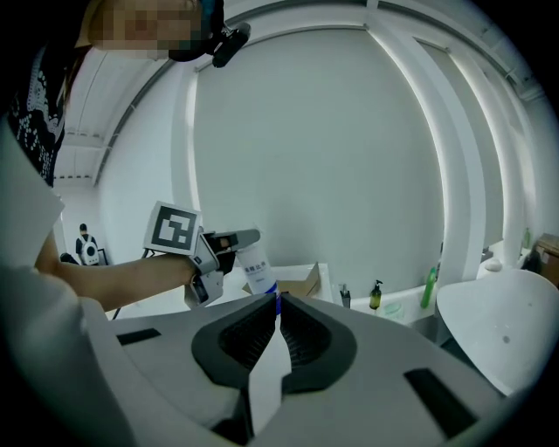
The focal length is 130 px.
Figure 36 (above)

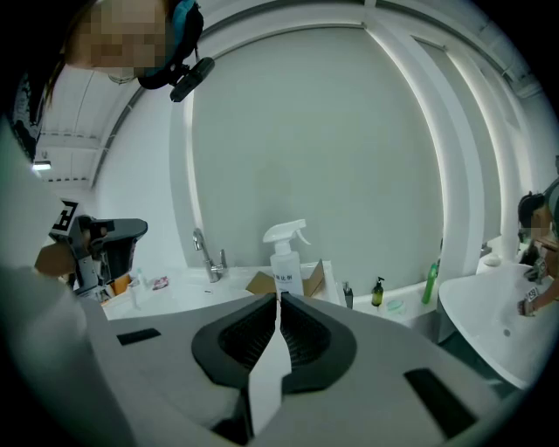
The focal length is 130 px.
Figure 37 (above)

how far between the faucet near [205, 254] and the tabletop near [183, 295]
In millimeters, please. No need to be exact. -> That's roughly 240 millimeters.
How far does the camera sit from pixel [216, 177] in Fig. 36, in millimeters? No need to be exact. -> I'd estimate 768 millimeters.
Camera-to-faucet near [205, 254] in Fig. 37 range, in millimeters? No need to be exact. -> About 532 millimeters from the camera.
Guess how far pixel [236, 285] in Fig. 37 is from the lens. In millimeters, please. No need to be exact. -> Roughly 514 millimeters.
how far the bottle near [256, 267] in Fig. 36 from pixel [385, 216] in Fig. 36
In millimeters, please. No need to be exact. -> 697 millimeters or so.
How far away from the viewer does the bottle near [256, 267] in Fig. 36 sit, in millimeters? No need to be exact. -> 269 millimeters.
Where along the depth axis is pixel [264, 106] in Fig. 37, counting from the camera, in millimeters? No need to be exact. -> Pixel [264, 106] in Fig. 37 sits about 625 millimeters away.
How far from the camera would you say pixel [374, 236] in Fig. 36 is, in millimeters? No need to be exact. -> That's 616 millimeters.
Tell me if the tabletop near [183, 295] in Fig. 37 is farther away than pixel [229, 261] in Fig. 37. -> no
